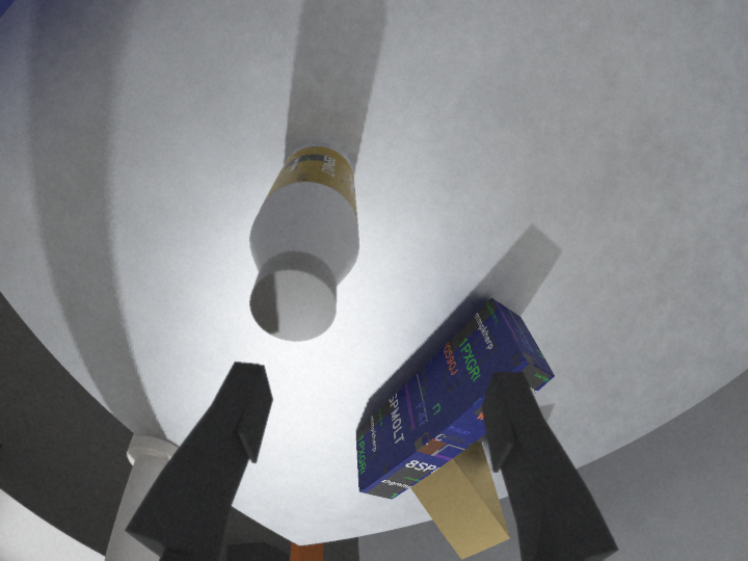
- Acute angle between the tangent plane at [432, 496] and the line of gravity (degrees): 39
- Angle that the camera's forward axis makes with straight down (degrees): 32
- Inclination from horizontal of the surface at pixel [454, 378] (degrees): 90
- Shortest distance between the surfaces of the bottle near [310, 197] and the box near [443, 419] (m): 0.153
